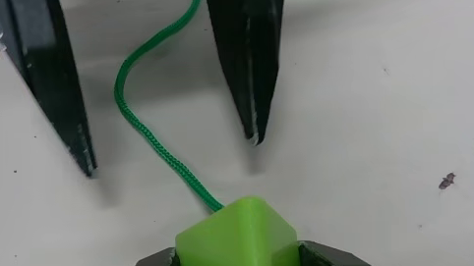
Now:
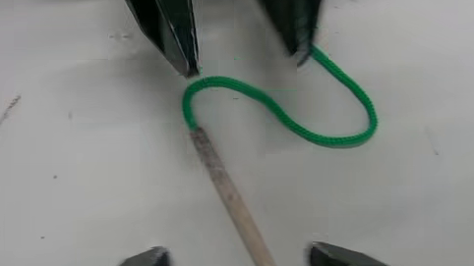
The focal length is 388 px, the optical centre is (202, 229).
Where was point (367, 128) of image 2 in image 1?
moved
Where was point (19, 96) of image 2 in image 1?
hidden
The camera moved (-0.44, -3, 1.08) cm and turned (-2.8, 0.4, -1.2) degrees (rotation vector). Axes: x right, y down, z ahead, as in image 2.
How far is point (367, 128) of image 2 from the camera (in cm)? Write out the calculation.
In image 1: it moved, so can't triangulate
Depth by eye ≈ 12.6 cm
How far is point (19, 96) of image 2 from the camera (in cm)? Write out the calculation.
In image 1: hidden, so can't triangulate
Depth by eye ≈ 12.6 cm
